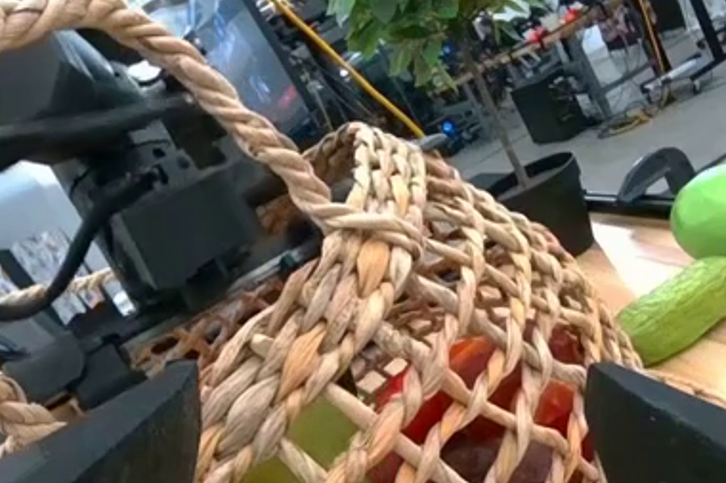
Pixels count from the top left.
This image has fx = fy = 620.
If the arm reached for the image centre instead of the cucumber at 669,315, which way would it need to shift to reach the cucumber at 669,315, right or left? right
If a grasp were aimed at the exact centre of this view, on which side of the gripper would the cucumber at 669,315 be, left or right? right
